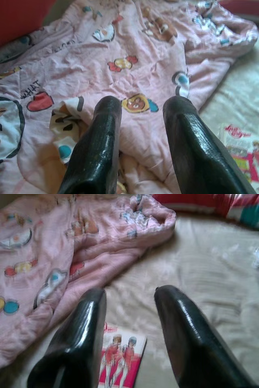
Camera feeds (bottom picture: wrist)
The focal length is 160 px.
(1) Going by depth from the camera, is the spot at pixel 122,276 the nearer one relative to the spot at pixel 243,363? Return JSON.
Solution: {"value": false}
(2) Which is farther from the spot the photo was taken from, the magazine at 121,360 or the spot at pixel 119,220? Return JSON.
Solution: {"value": "spot at pixel 119,220"}
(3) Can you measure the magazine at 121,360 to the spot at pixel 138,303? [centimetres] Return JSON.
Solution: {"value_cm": 16.8}
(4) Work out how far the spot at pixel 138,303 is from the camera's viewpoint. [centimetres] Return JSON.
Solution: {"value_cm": 46.0}
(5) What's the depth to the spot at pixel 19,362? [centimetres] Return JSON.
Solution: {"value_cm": 34.6}
